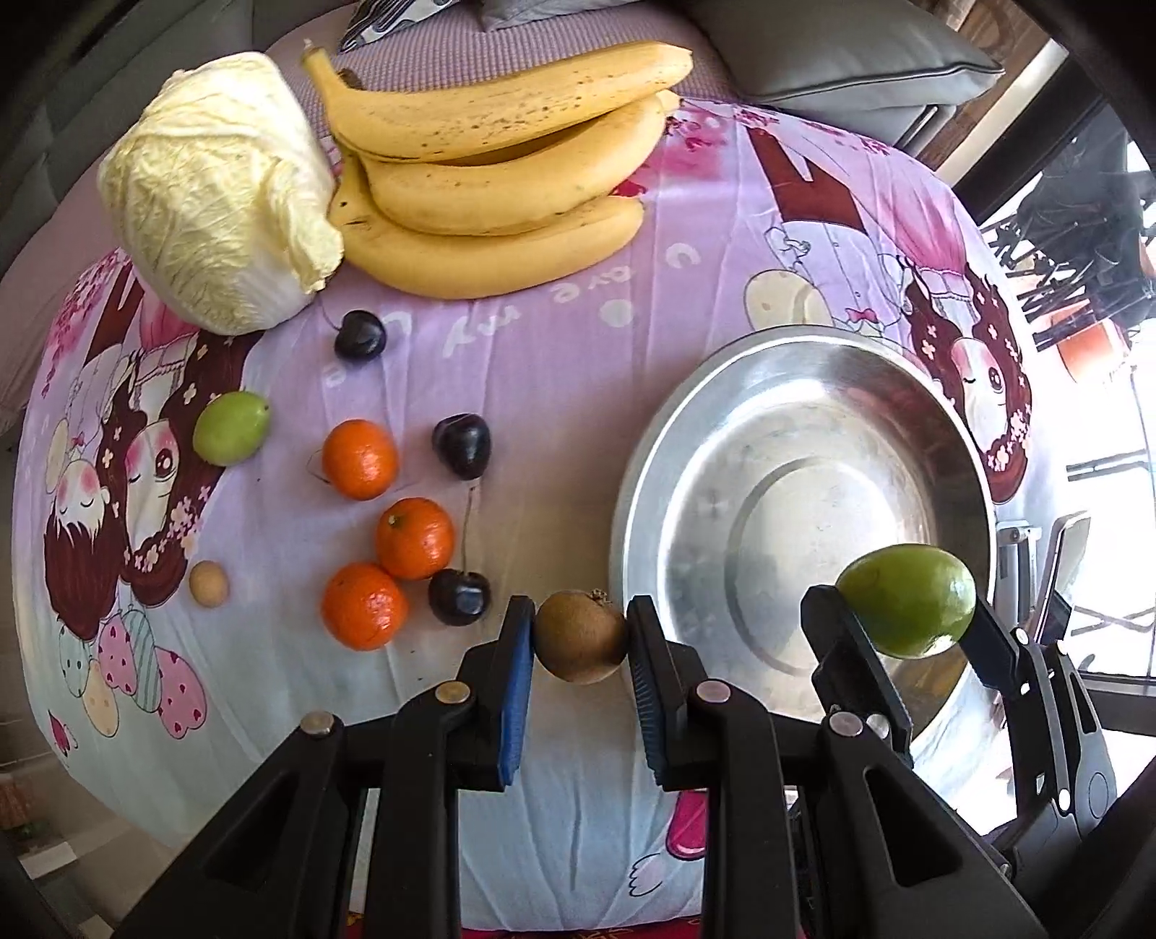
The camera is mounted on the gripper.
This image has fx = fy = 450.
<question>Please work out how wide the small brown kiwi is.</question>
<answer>Close to 2.3 cm.</answer>
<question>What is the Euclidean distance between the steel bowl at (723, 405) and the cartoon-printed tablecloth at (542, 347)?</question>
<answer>The distance is about 8.9 cm.</answer>
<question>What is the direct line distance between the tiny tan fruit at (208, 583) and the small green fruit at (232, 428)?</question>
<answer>Around 8.2 cm, point to point.</answer>
